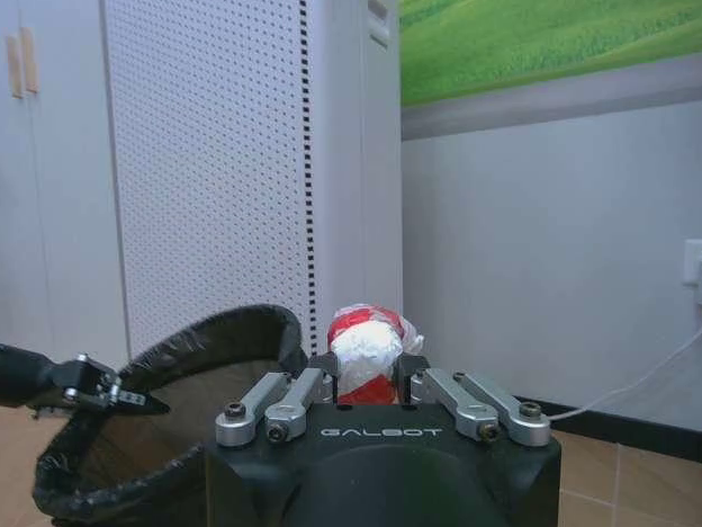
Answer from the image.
Query: In this picture, how far from the camera is the point at column 11, row 78?
Result: 121.5 cm.
Query: Length of the straight line joining the bin at column 159, row 420 and the point at column 629, row 18?
Result: 105.2 cm.
Query: Which is farther away in this picture, the point at column 71, row 238 or the bin at column 159, row 420?
Result: The point at column 71, row 238.
Query: is the point at column 324, row 215 closer than 30 cm to the camera
Write 1 for yes and 0 for no.
Result: 0
Query: What is the depth value of the point at column 556, row 67?
Result: 93.3 cm.
